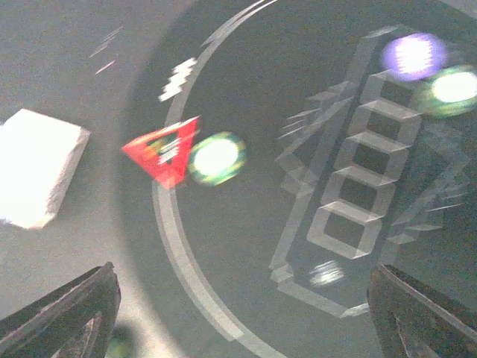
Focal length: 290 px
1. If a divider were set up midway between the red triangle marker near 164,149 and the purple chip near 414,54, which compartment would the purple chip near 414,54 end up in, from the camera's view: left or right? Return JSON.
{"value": "right"}
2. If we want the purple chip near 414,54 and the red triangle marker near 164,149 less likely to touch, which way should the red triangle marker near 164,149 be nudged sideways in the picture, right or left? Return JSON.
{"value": "left"}
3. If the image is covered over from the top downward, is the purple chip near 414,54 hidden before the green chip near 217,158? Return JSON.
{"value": "yes"}
